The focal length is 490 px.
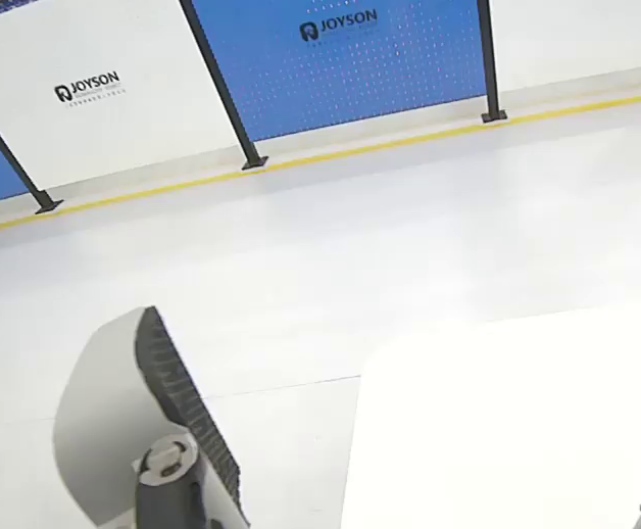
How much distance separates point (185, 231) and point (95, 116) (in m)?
0.958

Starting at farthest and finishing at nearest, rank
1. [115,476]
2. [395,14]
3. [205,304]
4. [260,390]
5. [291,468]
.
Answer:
[395,14], [205,304], [260,390], [291,468], [115,476]

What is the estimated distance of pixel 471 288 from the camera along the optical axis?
1601 millimetres

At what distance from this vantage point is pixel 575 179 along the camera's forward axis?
190.5 cm

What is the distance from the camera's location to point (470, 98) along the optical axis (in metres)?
2.490

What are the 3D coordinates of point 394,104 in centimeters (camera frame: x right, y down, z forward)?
(38.0, -81.3, 258.3)

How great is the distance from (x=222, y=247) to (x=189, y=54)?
1063 mm

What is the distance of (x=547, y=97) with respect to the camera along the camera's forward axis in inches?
95.11

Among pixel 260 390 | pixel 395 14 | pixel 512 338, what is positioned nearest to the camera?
pixel 512 338

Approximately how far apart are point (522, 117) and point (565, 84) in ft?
0.887

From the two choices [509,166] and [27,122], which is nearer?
[509,166]

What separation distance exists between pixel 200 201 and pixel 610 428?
2.564 metres

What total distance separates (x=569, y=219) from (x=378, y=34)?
4.305 feet

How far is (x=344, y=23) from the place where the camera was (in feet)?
8.012

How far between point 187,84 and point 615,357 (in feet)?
9.069

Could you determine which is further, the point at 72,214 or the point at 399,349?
the point at 72,214

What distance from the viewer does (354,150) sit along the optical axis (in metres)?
2.697

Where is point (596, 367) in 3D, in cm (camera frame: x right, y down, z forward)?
(23.8, 8.7, 38.3)

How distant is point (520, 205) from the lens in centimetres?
188.1

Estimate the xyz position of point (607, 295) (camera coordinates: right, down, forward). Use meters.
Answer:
(0.881, 0.085, 1.375)

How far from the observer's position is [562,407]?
361 millimetres

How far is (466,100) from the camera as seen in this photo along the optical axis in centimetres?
255.8

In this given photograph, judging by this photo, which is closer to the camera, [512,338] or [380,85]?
[512,338]
